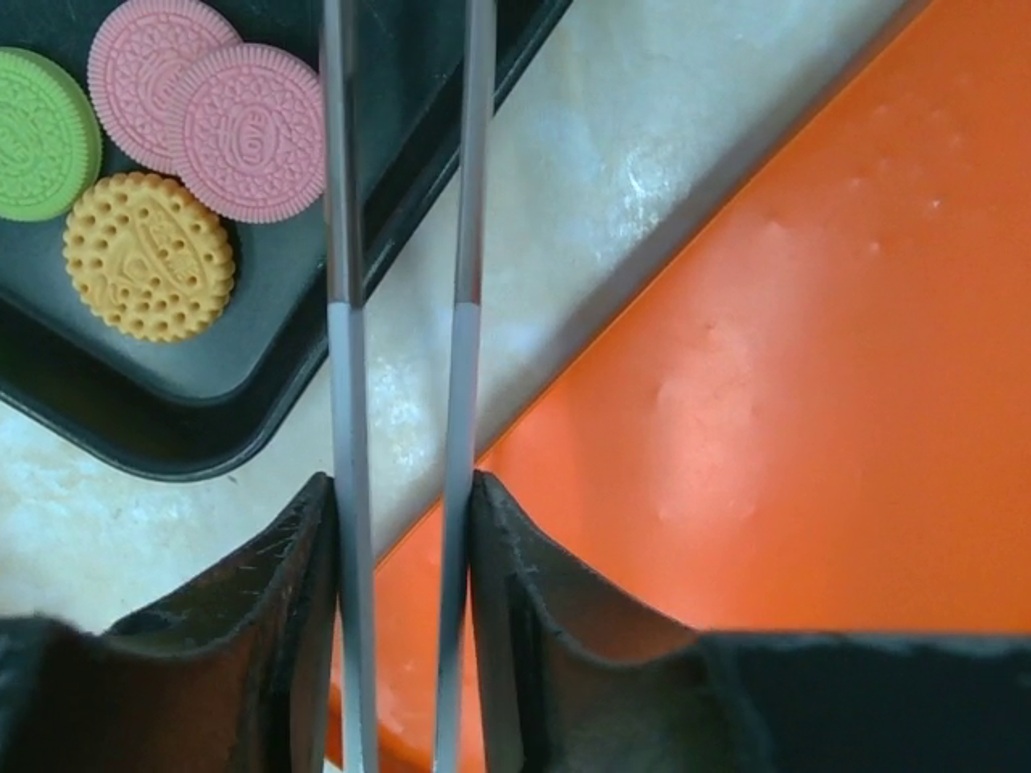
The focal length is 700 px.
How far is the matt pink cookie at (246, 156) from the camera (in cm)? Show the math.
Real size ≈ 4.4 cm
Edges: (243, 44), (248, 221)
Size in pixels = √((248 - 243)² + (221 - 44)²) = 177 px
Depth = focal length × real size / size in pixels = 700 × 4.4 / 177 = 17.4 cm
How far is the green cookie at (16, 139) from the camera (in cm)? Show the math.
Real size ≈ 4.5 cm
Edges: (16, 49), (16, 219)
Size in pixels = 219 - 49 = 170 px
Depth = focal length × real size / size in pixels = 700 × 4.5 / 170 = 18.5 cm
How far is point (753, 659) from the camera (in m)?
0.033
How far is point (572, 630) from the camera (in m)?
0.070
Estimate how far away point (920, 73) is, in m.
0.176
